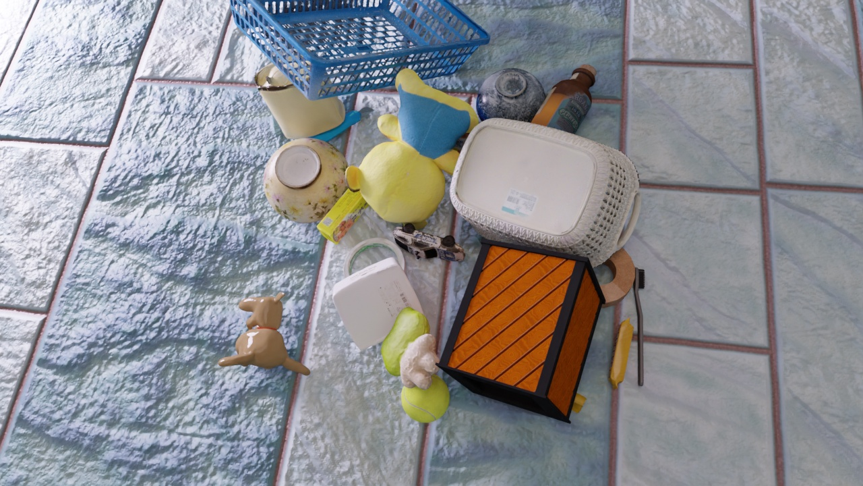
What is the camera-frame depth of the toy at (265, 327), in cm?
87.7
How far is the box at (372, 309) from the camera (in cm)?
88.6
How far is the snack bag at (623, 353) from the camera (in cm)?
83.7
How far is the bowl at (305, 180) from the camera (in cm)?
97.2
